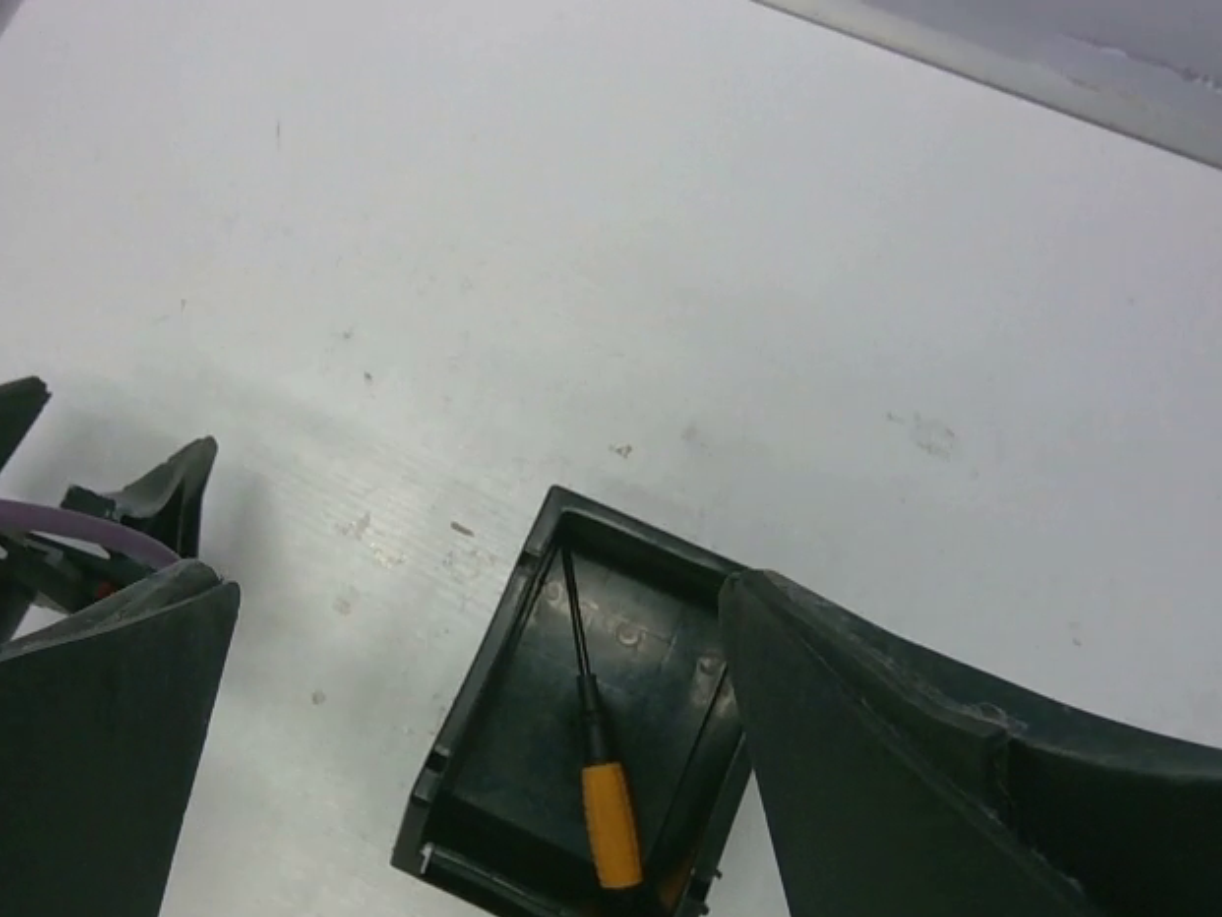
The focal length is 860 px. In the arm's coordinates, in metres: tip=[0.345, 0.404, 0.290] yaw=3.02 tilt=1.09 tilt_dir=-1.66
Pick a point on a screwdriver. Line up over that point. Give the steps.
Screwdriver: at (609, 807)
Spot straight below the gripper: (509, 623)
Offset right in the picture ≈ 0.043 m
Offset up in the picture ≈ -0.080 m
Picture right, in the arm's axes = (cos(yaw), sin(yaw)) = (cos(3.02), sin(3.02)) = (-0.993, 0.121)
Picture up, in the arm's axes = (-sin(yaw), cos(yaw)) = (-0.121, -0.993)
Move = offset right × picture right + offset up × picture up = 0.043 × (-0.993, 0.121) + (-0.080) × (-0.121, -0.993) = (-0.033, 0.085) m
Goal = tip + move = (0.345, 0.404) + (-0.033, 0.085) = (0.312, 0.489) m
Length of the move = √((-0.033)² + 0.085²) = 0.091 m
Already lined up (within 0.02 m)? 0.091 ≥ 0.02, so no
